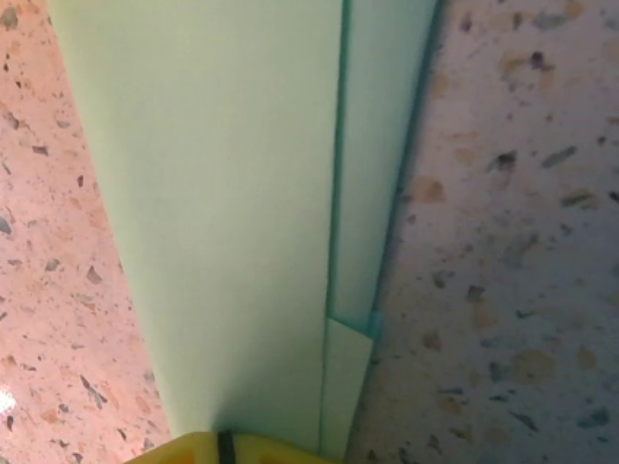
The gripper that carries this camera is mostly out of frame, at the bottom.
1. Which way is the mint-green paper sheet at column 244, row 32 from the hand, and how far along each of the hand's axes, in m?
Right by 0.001 m, up by 0.065 m, forward by 0.008 m.
